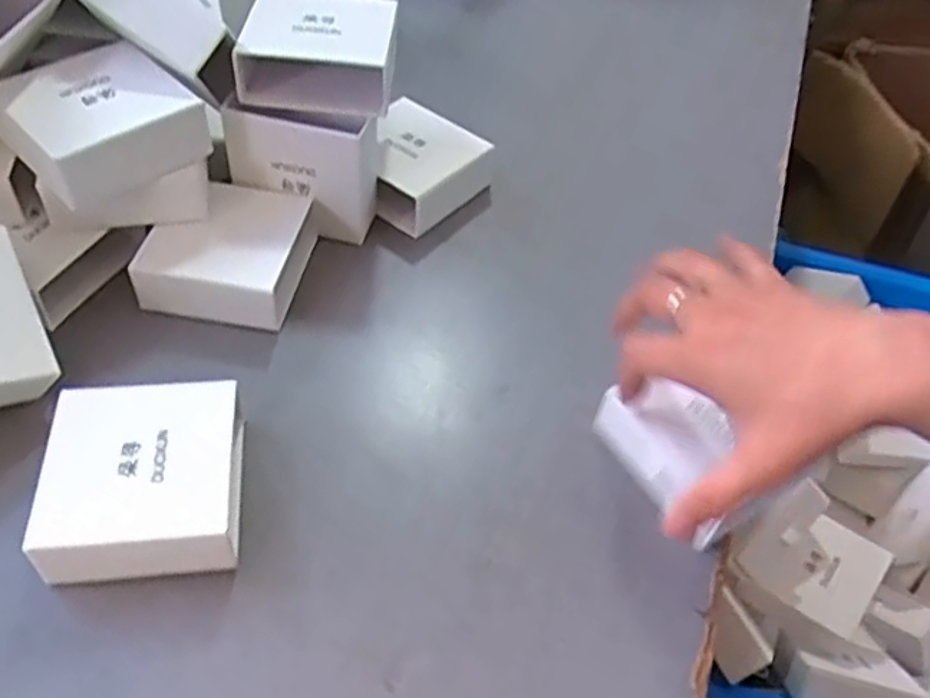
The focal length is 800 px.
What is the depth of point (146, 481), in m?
0.390
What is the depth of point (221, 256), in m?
0.506
